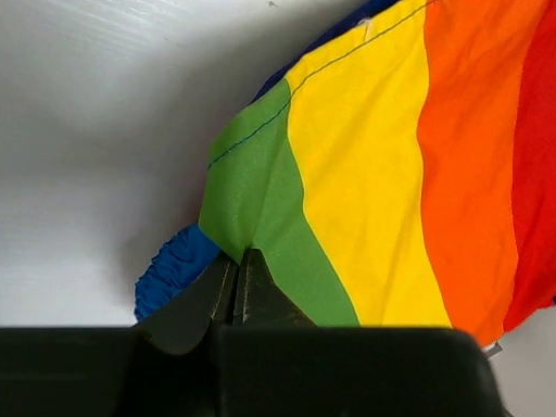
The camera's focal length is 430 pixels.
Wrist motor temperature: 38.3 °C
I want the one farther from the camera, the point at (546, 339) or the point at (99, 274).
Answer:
the point at (546, 339)
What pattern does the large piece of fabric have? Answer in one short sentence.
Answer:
It has broad stripes in rainbow colours.
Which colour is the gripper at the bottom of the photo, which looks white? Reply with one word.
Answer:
Black
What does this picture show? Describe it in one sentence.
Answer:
A dark gripper is at a piece of multicoloured striped cloth, with some gathered blue fabric beside it, on a pale, smooth surface.
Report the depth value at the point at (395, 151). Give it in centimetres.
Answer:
20.4 cm
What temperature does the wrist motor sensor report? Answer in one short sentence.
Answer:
The wrist motor temperature is 38.3 °C.
